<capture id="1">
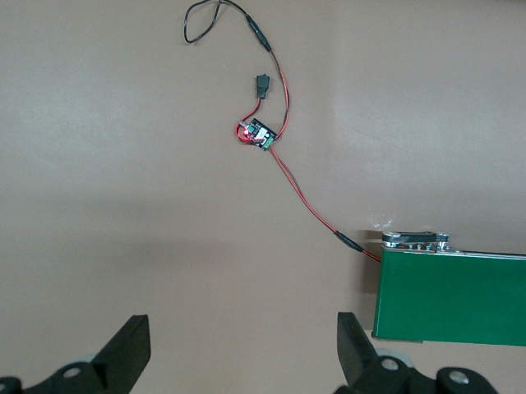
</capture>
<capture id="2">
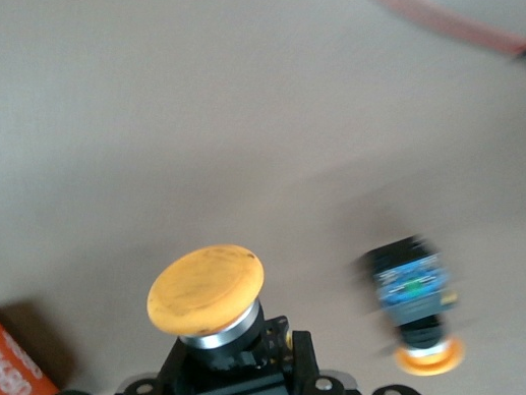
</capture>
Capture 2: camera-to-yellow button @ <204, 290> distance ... 0.120 m
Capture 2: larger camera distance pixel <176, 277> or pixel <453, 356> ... Pixel <453, 356>
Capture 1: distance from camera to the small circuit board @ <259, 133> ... 0.541 m
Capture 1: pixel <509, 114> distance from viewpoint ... 0.550 m
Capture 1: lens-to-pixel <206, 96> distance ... 0.544 m
